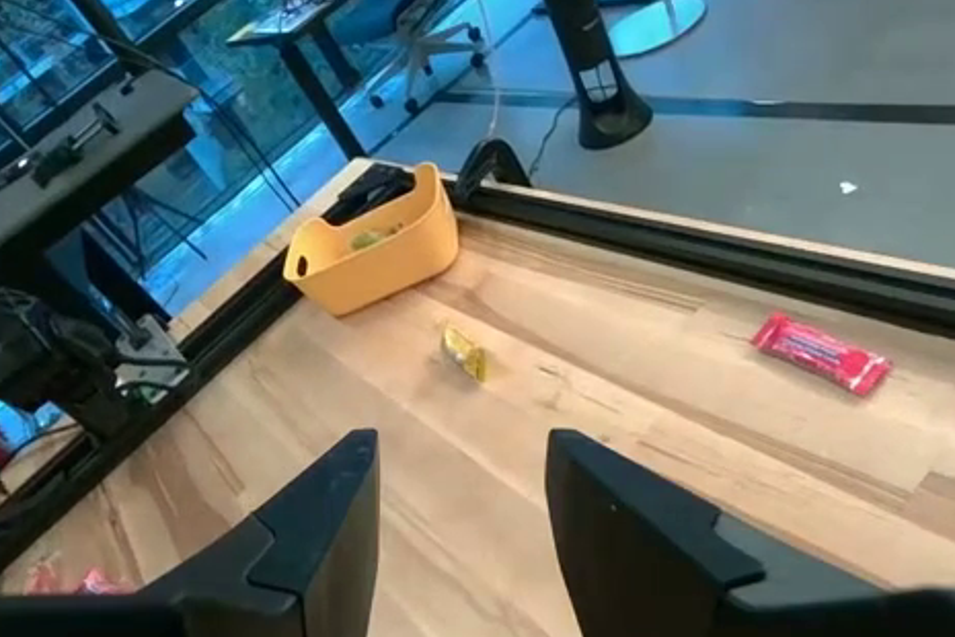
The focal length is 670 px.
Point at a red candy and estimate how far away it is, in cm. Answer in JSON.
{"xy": [787, 340], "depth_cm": 35.5}
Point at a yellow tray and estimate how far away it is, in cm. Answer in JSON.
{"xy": [344, 276], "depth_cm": 57.1}
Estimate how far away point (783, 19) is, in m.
2.244
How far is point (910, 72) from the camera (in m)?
1.747
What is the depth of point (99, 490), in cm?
61.5
